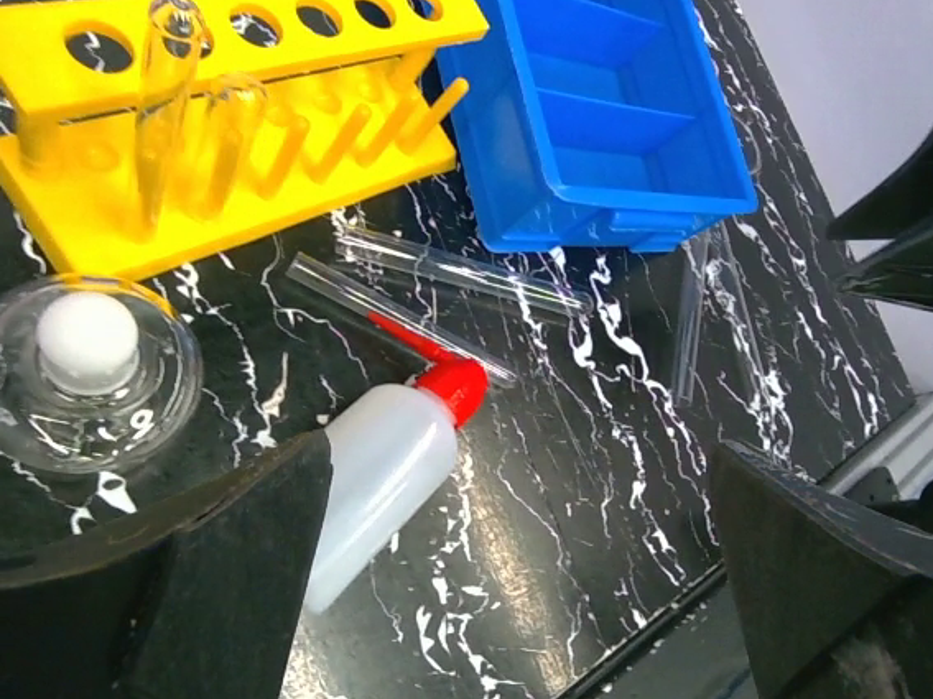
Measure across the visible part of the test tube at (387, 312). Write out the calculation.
Real span: about 14.8 cm
Opposite edges: (291, 263), (516, 379)
Apparent span = sqrt((516 - 291)^2 + (379 - 263)^2) = 253 px
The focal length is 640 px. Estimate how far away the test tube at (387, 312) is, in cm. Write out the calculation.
Depth = focal length * real span / apparent span = 640 * 14.8 / 253 = 37.4 cm
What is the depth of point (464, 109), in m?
0.421
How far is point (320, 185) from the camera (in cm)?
35.7
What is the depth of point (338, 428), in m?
0.297
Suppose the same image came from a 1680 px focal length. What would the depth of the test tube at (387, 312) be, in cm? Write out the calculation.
Depth = focal length * real span / apparent span = 1680 * 14.8 / 253 = 98.3 cm
